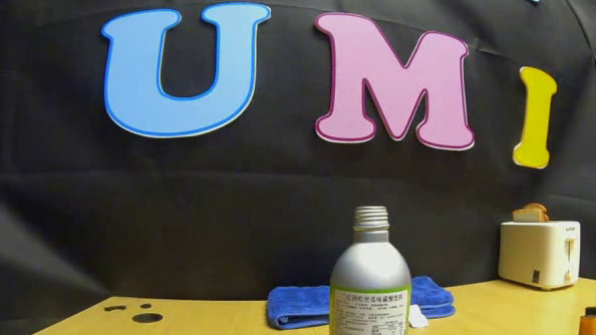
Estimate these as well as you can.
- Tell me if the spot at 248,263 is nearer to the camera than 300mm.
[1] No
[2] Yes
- [1]
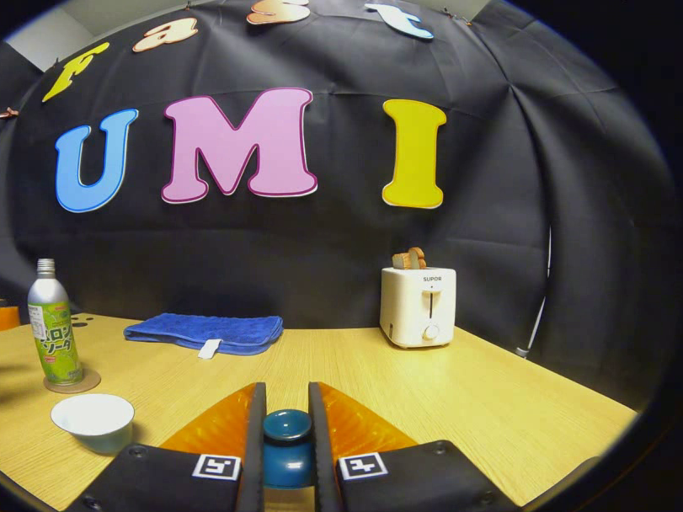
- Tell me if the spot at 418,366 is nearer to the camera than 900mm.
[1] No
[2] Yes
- [2]
